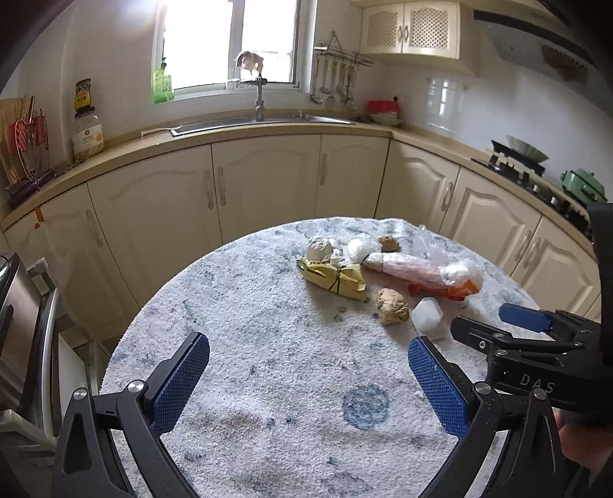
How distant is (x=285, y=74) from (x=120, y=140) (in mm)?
1004

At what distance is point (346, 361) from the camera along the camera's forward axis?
0.19 m

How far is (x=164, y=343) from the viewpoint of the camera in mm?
188

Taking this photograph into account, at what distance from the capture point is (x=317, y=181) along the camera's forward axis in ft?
3.12

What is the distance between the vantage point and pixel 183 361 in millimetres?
79

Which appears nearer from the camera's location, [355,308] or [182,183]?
[355,308]

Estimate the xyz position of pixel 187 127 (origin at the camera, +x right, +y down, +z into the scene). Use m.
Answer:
(-0.502, -0.595, 0.791)

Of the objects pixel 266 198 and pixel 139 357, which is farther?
pixel 266 198

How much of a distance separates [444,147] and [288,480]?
125.3cm

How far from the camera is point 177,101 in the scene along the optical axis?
82.3cm

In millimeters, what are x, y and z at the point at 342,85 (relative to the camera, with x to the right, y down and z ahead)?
(217, -1188, 1217)

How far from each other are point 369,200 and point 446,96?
0.94 metres

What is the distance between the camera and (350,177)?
1028 millimetres

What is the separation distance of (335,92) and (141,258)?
1.42 metres

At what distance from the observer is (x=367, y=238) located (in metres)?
0.29

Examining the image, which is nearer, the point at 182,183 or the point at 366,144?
the point at 182,183

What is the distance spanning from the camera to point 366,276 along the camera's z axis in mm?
278

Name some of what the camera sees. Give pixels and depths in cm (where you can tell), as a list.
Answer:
- sink (264, 121)
- crumpled yellow wrapper (333, 279): 24.0 cm
- brown paper ball (392, 305): 21.3 cm
- round table (268, 345): 20.1 cm
- white paper wad (320, 248): 25.9 cm
- orange pack (429, 274): 23.6 cm
